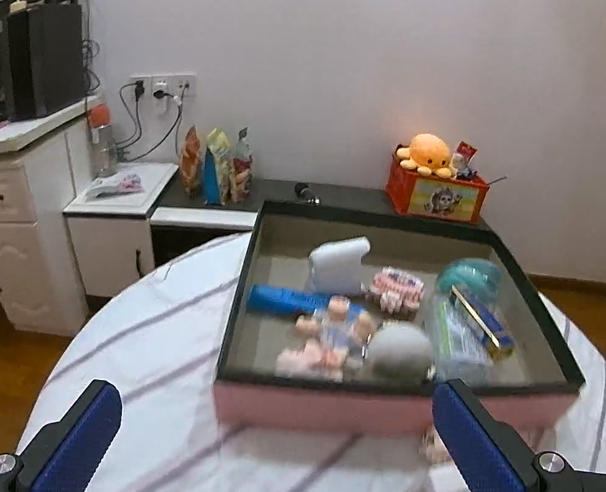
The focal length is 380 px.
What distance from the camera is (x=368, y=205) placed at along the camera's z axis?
129.2 cm

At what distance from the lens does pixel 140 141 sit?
127.2 centimetres

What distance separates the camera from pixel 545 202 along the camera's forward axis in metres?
1.47

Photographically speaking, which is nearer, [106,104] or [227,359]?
[227,359]

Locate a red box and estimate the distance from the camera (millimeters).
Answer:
(437, 182), 1192 millimeters

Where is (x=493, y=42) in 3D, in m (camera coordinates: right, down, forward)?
(0.716, -0.762, 1.125)

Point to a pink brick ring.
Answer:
[398,286]

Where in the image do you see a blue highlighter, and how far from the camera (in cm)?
[287,299], 32.7 cm

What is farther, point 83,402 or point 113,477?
point 113,477

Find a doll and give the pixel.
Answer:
(333,328)

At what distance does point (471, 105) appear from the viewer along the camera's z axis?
4.132 feet

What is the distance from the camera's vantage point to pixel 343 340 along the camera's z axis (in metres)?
0.24

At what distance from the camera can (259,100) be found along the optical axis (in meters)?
1.24

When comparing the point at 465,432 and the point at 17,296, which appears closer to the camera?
the point at 465,432

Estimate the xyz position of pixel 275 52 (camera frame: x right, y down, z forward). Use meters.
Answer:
(-0.082, -0.656, 1.155)

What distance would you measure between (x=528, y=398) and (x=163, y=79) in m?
1.34

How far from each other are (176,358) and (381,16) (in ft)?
4.12

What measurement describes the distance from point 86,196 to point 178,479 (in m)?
1.12

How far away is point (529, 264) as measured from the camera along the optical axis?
1.64 metres

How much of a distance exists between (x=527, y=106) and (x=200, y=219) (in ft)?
4.30

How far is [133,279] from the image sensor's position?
1161mm
